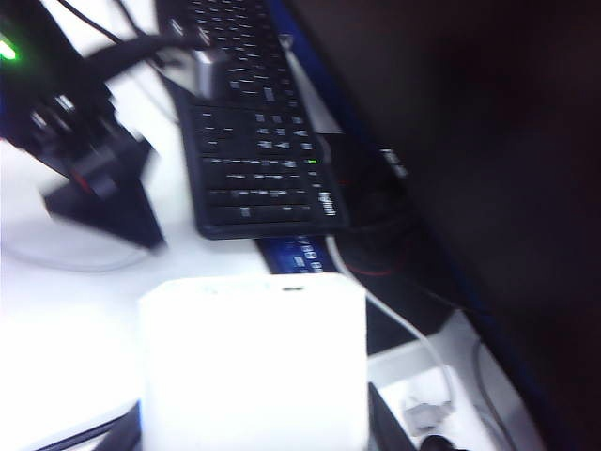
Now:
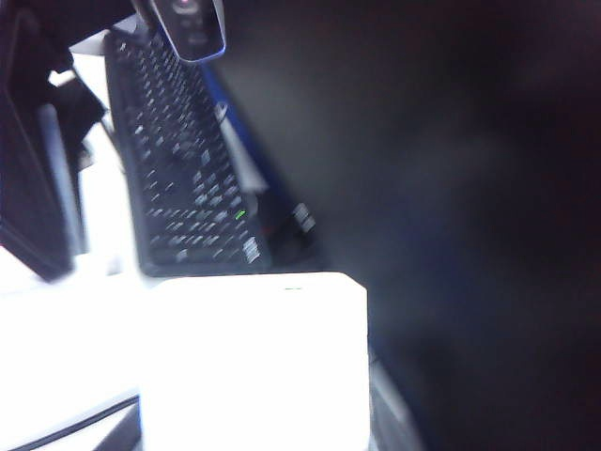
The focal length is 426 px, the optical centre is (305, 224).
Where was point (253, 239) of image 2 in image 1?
[326, 194]
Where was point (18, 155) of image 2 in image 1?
out of view
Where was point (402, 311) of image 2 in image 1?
[539, 292]
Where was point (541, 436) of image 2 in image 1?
out of view
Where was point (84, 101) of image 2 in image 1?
moved
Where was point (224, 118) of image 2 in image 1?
[288, 51]
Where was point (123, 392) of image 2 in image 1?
hidden
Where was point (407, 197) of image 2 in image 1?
[560, 128]
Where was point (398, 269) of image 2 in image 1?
[537, 233]
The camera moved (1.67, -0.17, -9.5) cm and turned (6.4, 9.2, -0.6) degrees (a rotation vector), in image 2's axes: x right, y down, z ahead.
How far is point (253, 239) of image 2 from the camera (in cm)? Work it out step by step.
In image 1: (326, 194)
Lens distortion: small
Without the rotation = (326, 194) rotated by (-6.4, -9.2, 0.6) degrees = (257, 242)
Disparity in x = 257 - 253 = 4 px, too small to triangulate
Depth by eye ≈ 53.2 cm
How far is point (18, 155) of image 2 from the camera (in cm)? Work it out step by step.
In image 1: out of view, so can't triangulate
Depth by eye ≈ 14.5 cm
